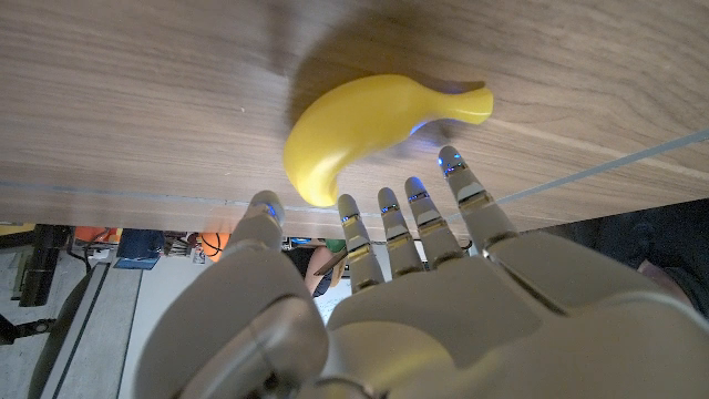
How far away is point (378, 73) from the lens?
122mm

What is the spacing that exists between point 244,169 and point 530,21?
219 mm

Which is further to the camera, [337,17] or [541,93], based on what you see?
[541,93]

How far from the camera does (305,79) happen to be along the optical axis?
4.95 inches

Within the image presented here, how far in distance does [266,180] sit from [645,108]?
28.5cm

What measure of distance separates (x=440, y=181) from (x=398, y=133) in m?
0.14

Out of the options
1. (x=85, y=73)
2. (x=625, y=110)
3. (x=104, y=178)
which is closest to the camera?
(x=85, y=73)

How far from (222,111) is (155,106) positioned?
38 millimetres

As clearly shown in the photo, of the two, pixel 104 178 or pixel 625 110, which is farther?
pixel 104 178

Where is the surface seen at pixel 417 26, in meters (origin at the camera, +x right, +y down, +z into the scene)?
(0.025, -0.069, 0.099)

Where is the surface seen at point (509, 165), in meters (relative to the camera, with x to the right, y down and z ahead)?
(0.136, -0.038, 0.218)

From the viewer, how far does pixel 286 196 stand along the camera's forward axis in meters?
0.30

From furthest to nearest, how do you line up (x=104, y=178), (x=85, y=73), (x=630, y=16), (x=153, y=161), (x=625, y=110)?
1. (x=104, y=178)
2. (x=153, y=161)
3. (x=625, y=110)
4. (x=85, y=73)
5. (x=630, y=16)

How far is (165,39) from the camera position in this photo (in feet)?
0.35

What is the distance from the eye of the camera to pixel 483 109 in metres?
0.12

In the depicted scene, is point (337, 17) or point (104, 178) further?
point (104, 178)

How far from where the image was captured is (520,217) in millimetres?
401

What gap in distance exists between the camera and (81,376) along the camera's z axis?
4.533 feet

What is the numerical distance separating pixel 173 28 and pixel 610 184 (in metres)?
0.38

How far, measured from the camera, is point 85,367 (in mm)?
1417

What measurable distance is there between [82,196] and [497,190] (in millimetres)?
503

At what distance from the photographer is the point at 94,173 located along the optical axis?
0.24m

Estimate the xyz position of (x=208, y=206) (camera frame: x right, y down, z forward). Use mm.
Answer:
(-209, -7, 349)
